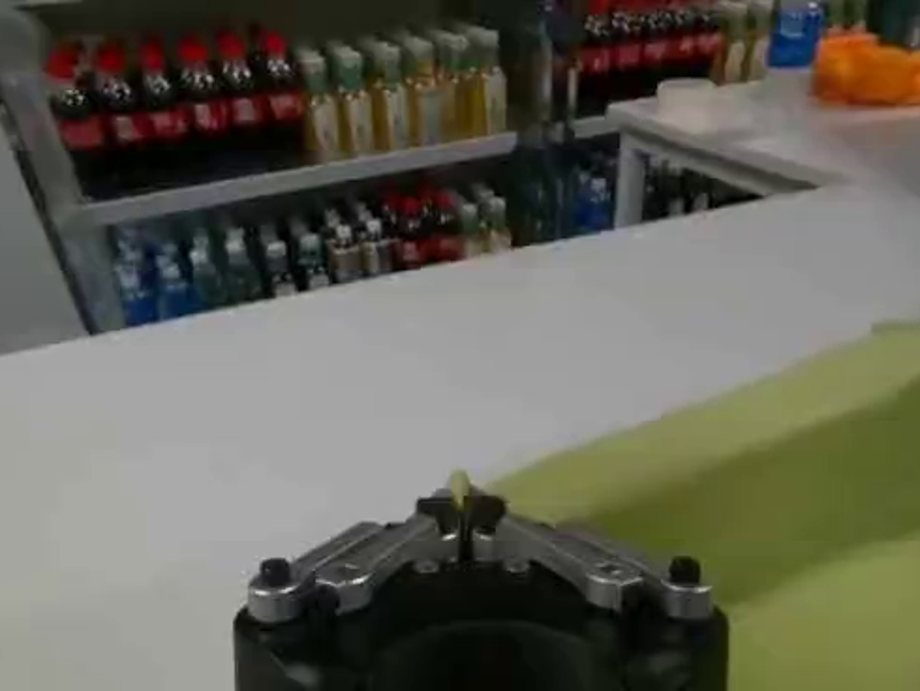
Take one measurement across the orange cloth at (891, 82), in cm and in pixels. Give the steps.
Real span ~ 9.1 cm
Endpoints: (891, 47), (891, 104)
Span in pixels = 104 - 47 = 57 px
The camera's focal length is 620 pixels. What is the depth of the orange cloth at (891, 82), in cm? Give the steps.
Depth = focal length * real span / span in pixels = 620 * 9.1 / 57 = 99.0 cm
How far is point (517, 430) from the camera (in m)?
0.396
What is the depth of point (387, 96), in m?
1.214
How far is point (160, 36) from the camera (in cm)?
130.1
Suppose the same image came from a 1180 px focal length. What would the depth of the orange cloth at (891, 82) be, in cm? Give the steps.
Depth = focal length * real span / span in pixels = 1180 * 9.1 / 57 = 188.4 cm
